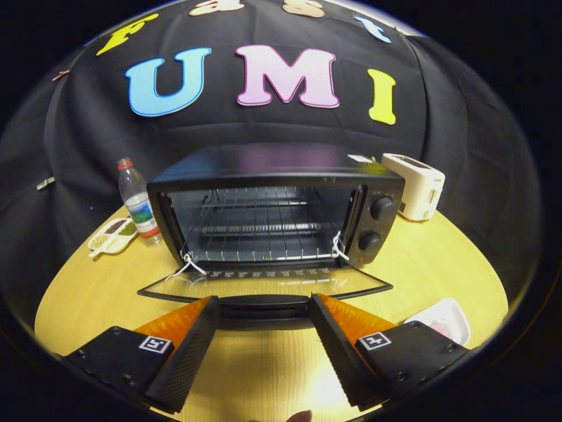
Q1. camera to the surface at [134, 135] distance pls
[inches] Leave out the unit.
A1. 19.2

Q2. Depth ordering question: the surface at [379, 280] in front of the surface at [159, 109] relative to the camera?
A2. yes

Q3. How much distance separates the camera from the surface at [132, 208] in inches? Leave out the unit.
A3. 11.2

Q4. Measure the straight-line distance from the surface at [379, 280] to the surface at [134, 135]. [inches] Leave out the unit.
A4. 34.8

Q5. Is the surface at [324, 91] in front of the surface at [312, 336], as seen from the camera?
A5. no

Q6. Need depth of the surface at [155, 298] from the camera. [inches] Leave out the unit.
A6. 9.2

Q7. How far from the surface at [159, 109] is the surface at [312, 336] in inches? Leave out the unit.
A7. 31.9

